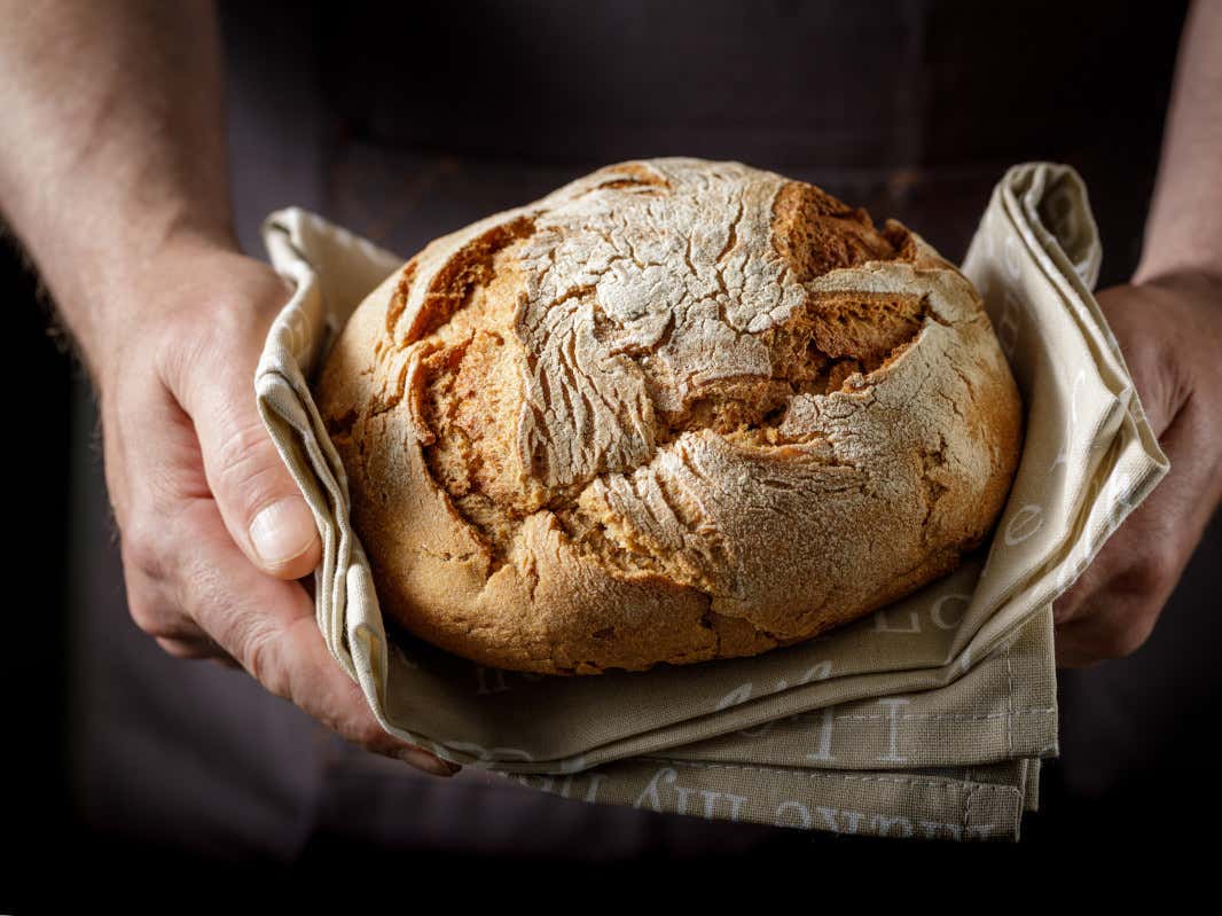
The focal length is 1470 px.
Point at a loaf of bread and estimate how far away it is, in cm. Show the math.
Position in the image: (667, 423)
Opposite edges: (343, 455), (1013, 384)
Size in pixels = sqrt((1013 - 343)^2 + (455 - 384)^2) = 674 px
True size: about 21.6 cm
Distance from the camera = focal length * true size / size in pixels = 1470 * 21.6 / 674 = 47.1 cm
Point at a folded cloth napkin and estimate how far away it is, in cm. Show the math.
Position in the image: (833, 694)
Opposite edges: (324, 632), (1164, 474)
Size in pixels = sqrt((1164 - 324)^2 + (632 - 474)^2) = 855 px
True size: about 27.9 cm
Distance from the camera = focal length * true size / size in pixels = 1470 * 27.9 / 855 = 48.0 cm
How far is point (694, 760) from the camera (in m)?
0.486
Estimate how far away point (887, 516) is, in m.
0.466
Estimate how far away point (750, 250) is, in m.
0.487
